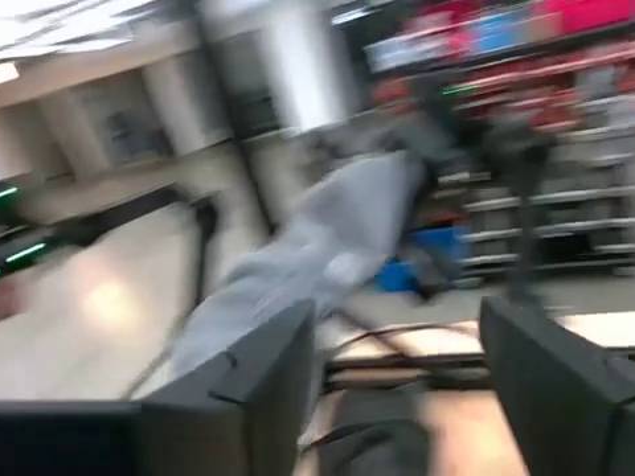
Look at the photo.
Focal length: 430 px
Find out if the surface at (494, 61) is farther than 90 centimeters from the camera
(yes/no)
yes
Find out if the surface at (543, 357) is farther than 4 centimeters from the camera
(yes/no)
yes
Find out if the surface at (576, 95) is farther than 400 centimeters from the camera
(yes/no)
no
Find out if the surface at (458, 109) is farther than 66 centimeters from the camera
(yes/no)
no
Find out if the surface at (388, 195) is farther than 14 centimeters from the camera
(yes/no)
yes
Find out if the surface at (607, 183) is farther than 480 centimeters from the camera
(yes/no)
no
